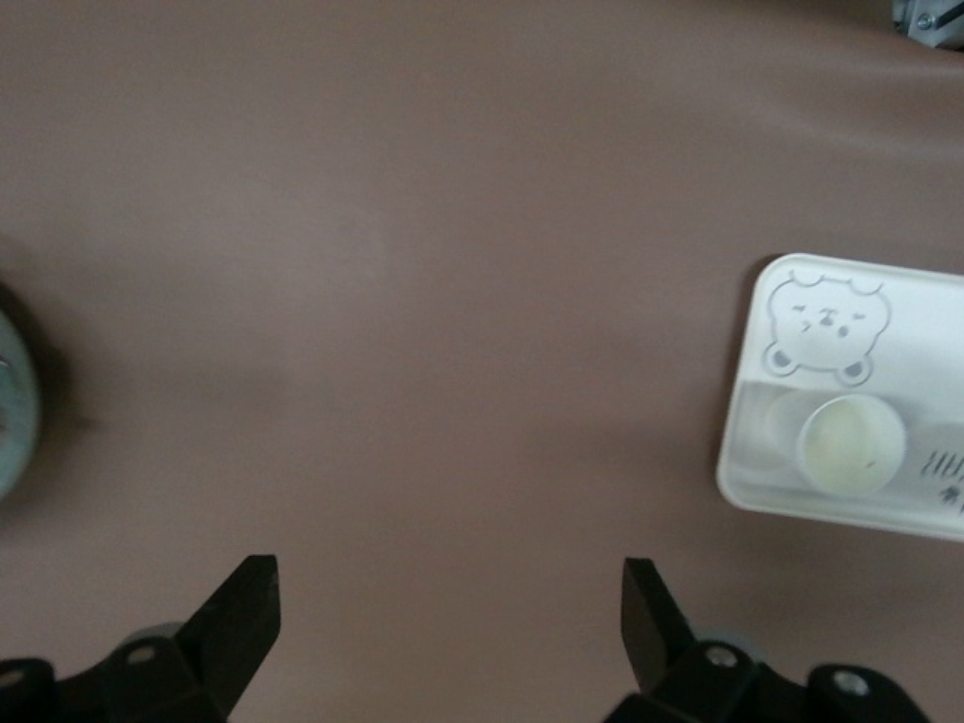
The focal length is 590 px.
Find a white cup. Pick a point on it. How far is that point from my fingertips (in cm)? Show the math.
Where the fingertips would meet: at (450, 588), depth: about 16.4 cm
White cup: at (845, 443), depth: about 42.9 cm
Forward = object depth - fingertip depth = 42.9 - 16.4 = 26.5 cm
Right of the fingertips: about 27.6 cm
Down from the fingertips: about -0.6 cm
Total distance = sqrt(forward^2 + right^2 + down^2) = sqrt(26.5^2 + 27.6^2 + (-0.6)^2) = 38.3 cm
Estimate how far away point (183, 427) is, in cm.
52.5
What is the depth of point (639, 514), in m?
0.52
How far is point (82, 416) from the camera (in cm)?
52.8
